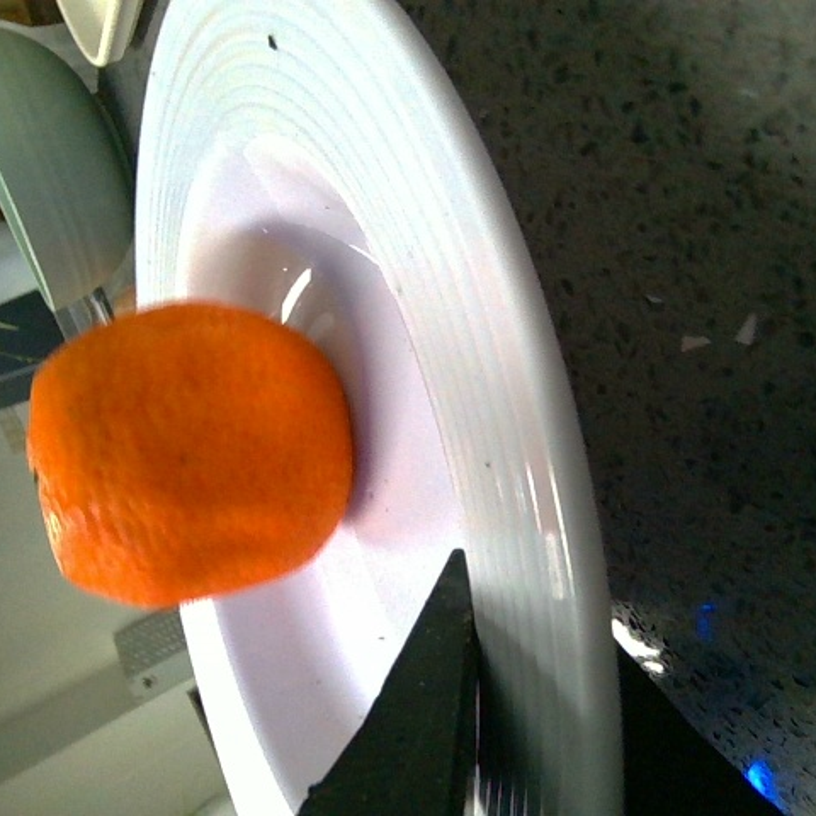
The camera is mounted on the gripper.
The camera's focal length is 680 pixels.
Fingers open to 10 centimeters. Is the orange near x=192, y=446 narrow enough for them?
yes
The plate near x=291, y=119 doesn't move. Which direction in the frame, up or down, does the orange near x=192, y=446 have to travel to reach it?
up
